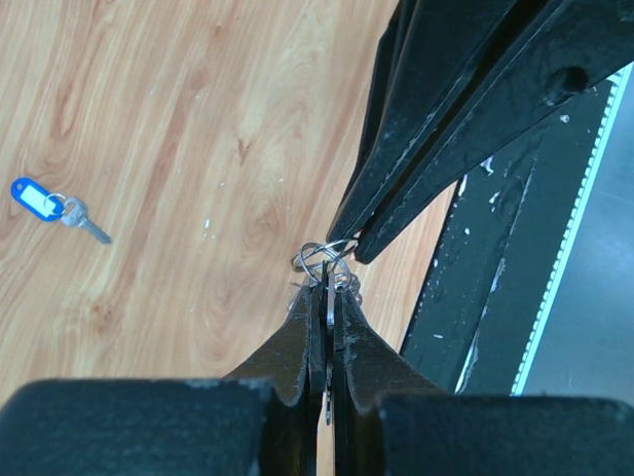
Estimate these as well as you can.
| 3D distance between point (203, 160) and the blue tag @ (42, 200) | 14.4 centimeters |
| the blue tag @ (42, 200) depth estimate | 39.6 centimeters |
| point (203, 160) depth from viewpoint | 41.1 centimeters |
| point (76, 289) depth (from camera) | 40.4 centimeters |
